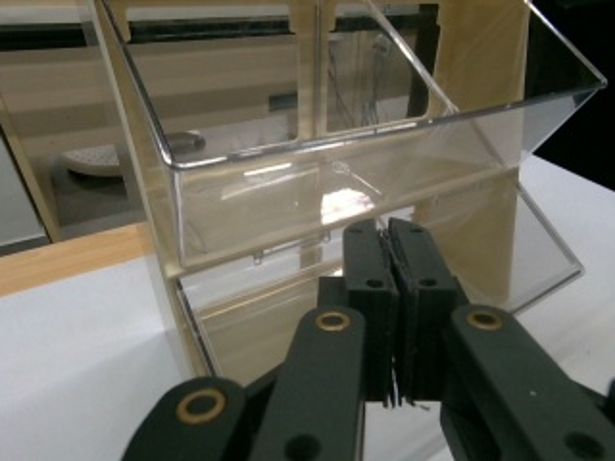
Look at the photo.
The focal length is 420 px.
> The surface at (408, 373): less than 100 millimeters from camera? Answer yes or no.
yes
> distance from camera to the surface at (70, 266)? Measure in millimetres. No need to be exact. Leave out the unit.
434
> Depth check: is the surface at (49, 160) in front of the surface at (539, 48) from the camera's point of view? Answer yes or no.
no
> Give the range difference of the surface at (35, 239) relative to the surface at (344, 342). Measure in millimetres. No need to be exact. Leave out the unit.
1296
